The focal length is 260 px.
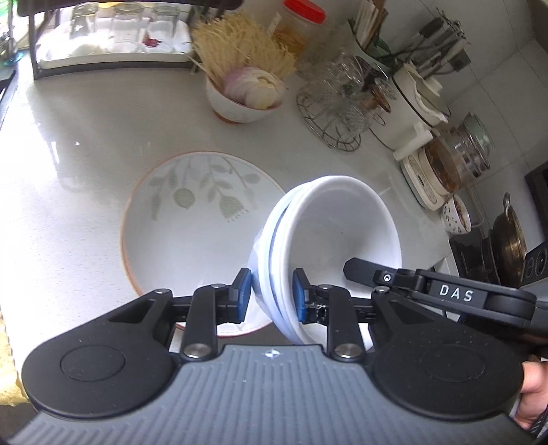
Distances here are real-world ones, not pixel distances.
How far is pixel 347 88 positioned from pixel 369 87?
0.04m

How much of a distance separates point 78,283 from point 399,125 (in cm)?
66.0

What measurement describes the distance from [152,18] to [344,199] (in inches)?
16.20

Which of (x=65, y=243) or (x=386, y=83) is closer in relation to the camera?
(x=65, y=243)

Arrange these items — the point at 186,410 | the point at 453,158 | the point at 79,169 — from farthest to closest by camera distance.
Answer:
the point at 453,158 > the point at 79,169 > the point at 186,410

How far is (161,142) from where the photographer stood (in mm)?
296

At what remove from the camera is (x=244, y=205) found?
0.944 ft

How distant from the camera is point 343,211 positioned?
18.0 cm

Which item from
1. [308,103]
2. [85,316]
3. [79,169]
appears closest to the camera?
[85,316]

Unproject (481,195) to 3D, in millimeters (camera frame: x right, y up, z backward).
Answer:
(953, 91, -889)

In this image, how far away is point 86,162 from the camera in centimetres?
23.4

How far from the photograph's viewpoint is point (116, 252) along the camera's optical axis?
0.22m

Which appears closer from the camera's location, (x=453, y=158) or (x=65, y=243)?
(x=65, y=243)

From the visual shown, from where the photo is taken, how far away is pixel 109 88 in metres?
0.28

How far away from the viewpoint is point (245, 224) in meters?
0.28

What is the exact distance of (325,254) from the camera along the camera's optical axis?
0.19 meters

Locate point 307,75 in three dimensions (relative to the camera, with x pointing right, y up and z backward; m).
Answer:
(0.076, 0.321, -0.526)

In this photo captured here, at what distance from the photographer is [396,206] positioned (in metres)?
0.51

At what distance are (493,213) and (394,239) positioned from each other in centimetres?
111.8

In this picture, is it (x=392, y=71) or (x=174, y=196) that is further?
(x=392, y=71)

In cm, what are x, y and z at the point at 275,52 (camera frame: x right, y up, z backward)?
(0.3, 24.5, -33.3)

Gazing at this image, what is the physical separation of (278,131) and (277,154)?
5.1 cm

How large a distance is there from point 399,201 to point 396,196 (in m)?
0.01
